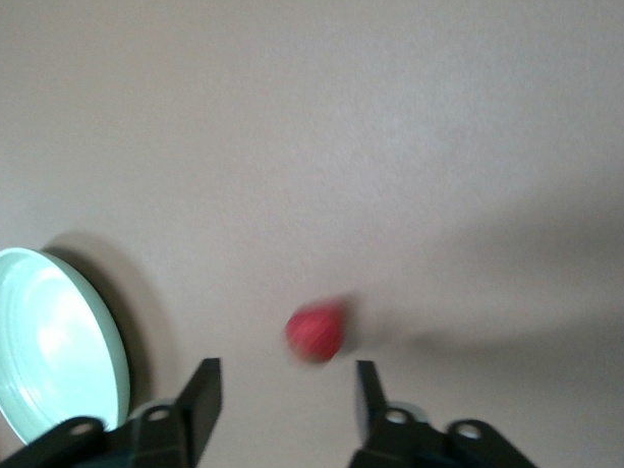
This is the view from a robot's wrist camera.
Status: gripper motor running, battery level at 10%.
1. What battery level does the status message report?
10%
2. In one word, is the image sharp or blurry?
Blurry
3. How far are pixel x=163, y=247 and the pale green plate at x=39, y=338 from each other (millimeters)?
184
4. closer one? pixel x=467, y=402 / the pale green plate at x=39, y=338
pixel x=467, y=402
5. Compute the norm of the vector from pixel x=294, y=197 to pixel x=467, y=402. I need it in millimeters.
142
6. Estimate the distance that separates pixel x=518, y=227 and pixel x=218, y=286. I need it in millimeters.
180
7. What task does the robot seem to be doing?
Probably picking up the small red object
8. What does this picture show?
A small red object that looks like a strawberry lies on a plain pale surface between two black gripper fingers, with a pale green dish at the left edge.
